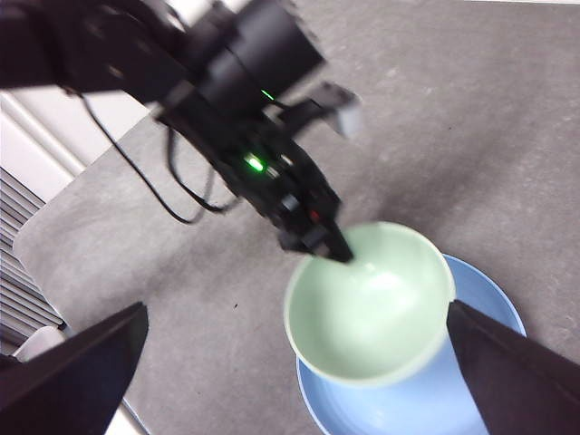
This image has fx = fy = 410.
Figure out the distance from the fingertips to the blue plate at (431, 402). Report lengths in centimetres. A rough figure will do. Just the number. 28
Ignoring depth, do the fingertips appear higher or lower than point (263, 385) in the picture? Higher
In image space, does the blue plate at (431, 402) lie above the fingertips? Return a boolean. False
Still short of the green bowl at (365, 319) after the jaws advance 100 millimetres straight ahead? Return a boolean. True
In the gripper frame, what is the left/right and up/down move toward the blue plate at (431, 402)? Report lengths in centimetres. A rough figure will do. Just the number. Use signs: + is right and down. (+11, +20)
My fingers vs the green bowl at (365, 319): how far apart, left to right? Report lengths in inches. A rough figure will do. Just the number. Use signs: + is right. +2
